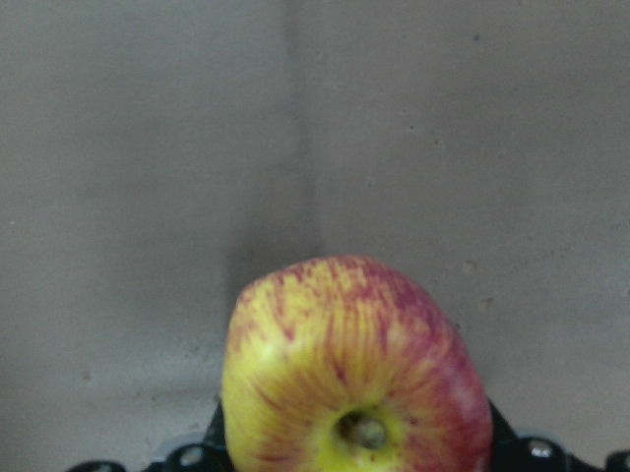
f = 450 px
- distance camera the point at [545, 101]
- 15.2 centimeters
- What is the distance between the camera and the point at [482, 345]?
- 15.4 centimeters
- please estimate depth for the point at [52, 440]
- 15.8 centimeters
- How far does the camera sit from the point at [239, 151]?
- 15.4 centimeters
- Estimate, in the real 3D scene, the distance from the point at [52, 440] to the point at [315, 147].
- 13.7 centimeters
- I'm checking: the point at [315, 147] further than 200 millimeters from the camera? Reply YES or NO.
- NO
